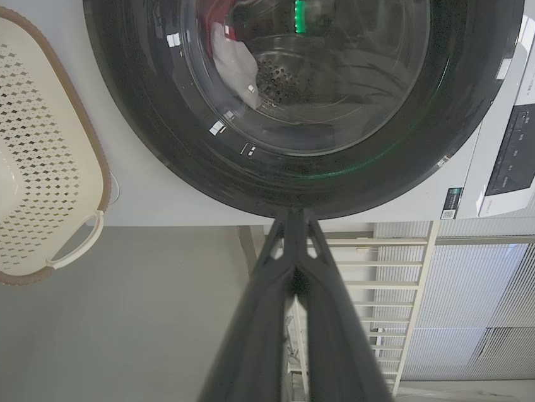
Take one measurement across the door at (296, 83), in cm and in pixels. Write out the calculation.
True size ~ 45.7 cm
Edges: (106, 83), (501, 83)
Size in pixels = 501 - 106 = 395 px
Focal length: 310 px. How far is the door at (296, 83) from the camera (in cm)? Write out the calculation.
Depth = focal length * true size / size in pixels = 310 * 45.7 / 395 = 35.9 cm
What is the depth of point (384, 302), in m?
1.705
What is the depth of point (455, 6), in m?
0.313
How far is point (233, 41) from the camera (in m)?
0.447
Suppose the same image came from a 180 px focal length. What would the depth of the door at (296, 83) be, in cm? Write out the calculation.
Depth = focal length * true size / size in pixels = 180 * 45.7 / 395 = 20.8 cm
